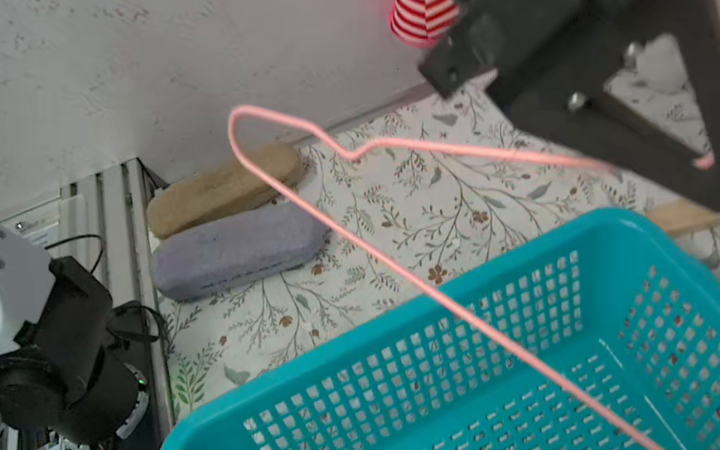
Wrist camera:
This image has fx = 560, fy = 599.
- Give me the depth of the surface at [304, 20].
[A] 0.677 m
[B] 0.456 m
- [A]
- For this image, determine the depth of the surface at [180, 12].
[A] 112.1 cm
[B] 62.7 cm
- [B]
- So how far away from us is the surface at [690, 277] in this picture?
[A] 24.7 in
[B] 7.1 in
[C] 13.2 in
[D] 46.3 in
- [C]
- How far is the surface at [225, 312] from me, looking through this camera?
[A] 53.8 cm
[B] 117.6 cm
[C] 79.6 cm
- [A]
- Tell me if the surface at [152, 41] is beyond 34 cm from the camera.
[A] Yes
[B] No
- [A]
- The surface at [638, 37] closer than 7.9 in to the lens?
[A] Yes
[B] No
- [A]
